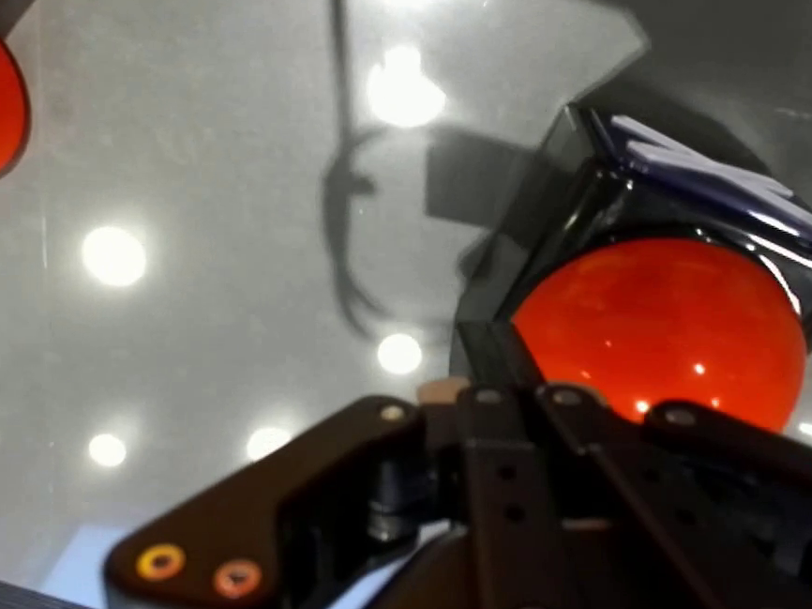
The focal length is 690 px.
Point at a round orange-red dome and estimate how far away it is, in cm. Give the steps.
Position in the image: (660, 321)
Edges: (514, 319), (804, 340)
Apparent size = √((804 - 514)² + (340 - 319)²) = 291 px
Actual size ≈ 8.0 cm
Distance from the camera = focal length × actual size / apparent size = 690 × 8.0 / 291 = 19.0 cm
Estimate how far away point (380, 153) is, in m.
0.292
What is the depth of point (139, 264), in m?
0.340
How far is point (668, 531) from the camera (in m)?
0.086
